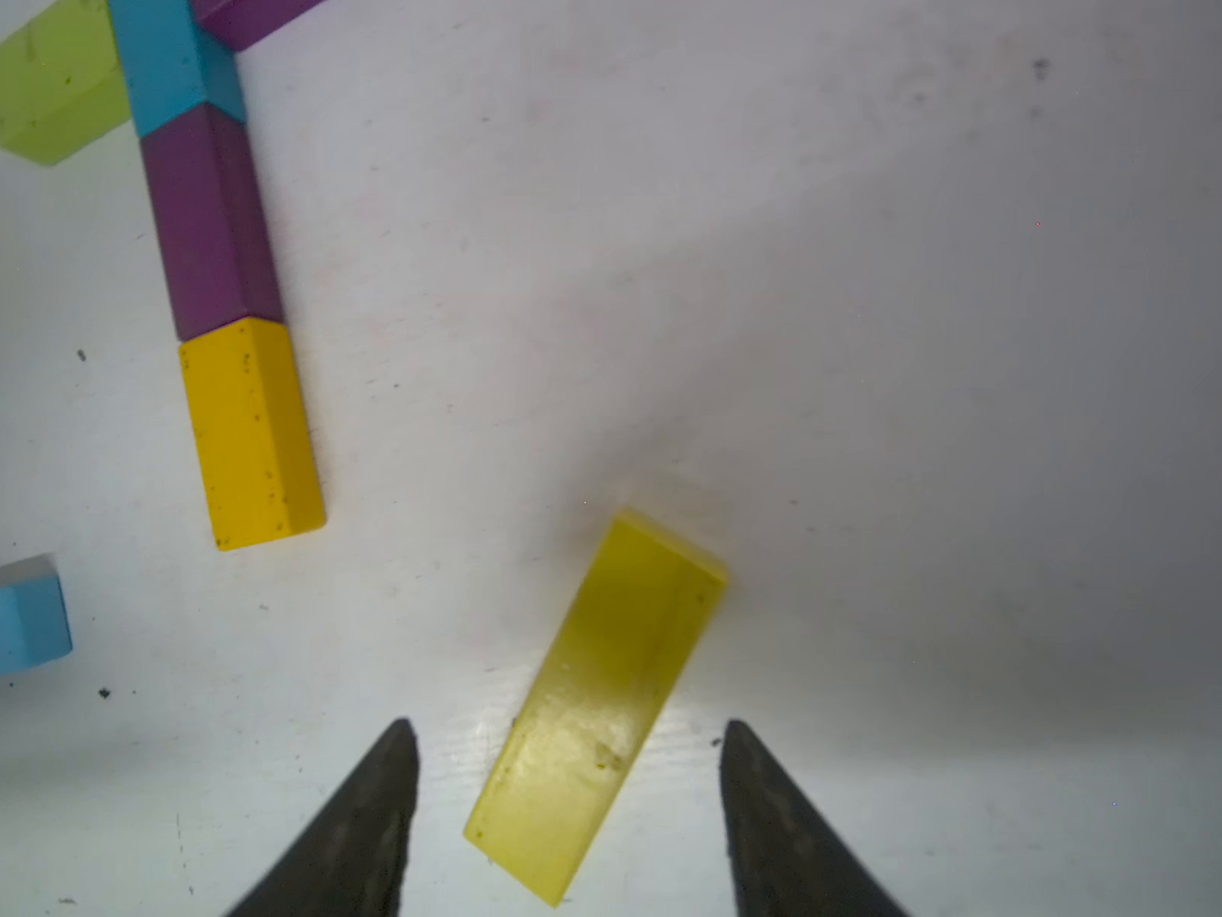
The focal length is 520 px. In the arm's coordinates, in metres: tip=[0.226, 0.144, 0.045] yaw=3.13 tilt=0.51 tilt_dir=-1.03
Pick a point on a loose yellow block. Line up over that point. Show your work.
Loose yellow block: at (640, 618)
Spot straight below the gripper: (595, 679)
Offset right in the picture ≈ 0.010 m
Offset up in the picture ≈ 0.015 m
Picture right, in the arm's axes = (cos(yaw), sin(yaw)) = (cos(3.13), sin(3.13)) = (-1.000, 0.012)
Picture up, in the arm's axes = (-sin(yaw), cos(yaw)) = (-0.012, -1.000)
Move = offset right × picture right + offset up × picture up = 0.010 × (-1.000, 0.012) + 0.015 × (-0.012, -1.000) = (-0.010, -0.015) m
Goal = tip + move = (0.226, 0.144) + (-0.010, -0.015) = (0.216, 0.129) m
Distance to move = √((-0.010)² + (-0.015)²) = 0.018 m
Lined up before moving (within 0.02 m)? 0.018 < 0.02, so yes
